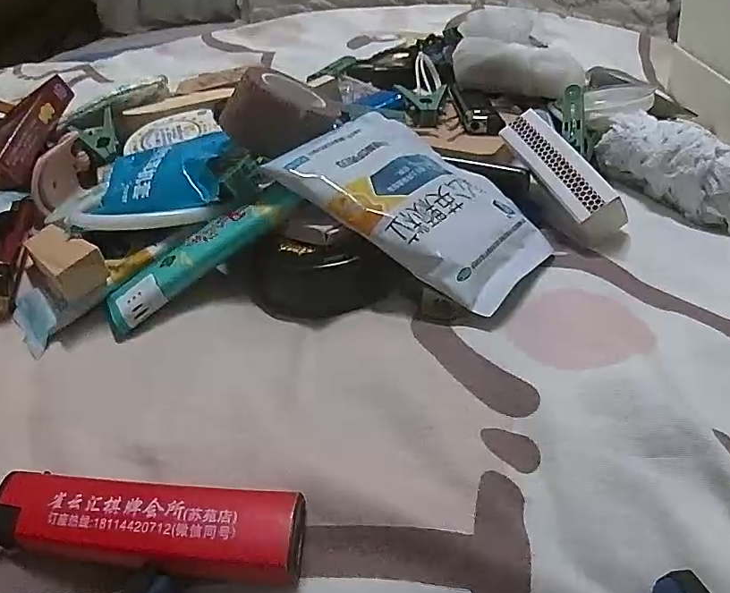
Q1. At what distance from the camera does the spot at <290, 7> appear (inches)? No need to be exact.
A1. 30

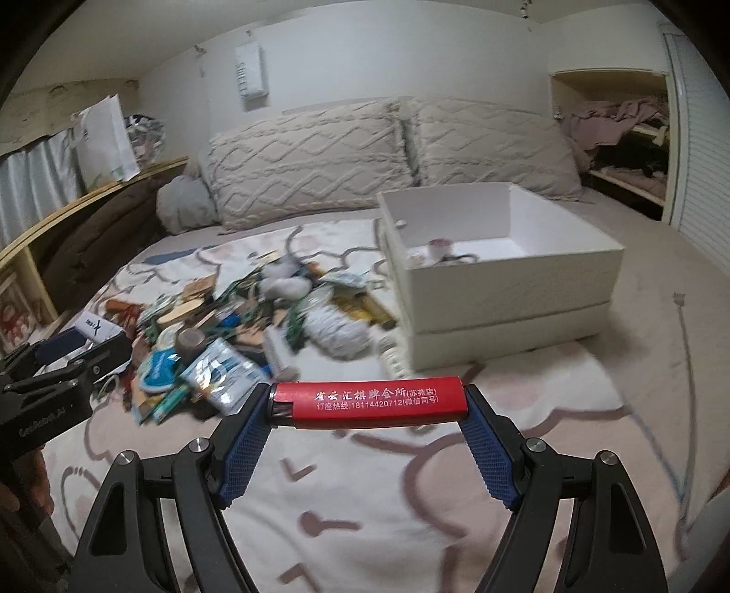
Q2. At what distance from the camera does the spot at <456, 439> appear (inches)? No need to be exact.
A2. 8

